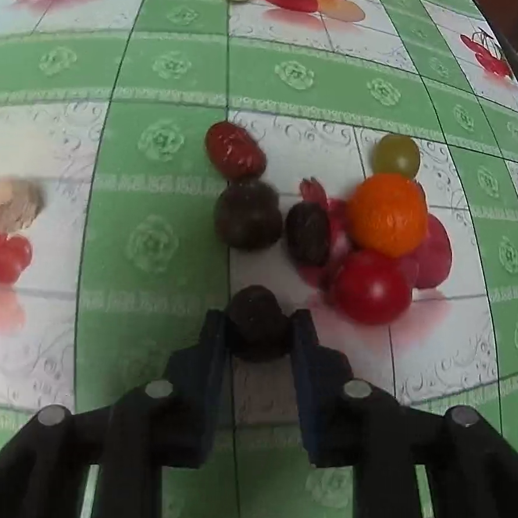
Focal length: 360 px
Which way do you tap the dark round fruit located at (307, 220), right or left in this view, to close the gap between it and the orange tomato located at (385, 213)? right
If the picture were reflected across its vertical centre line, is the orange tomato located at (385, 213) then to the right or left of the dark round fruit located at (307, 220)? left
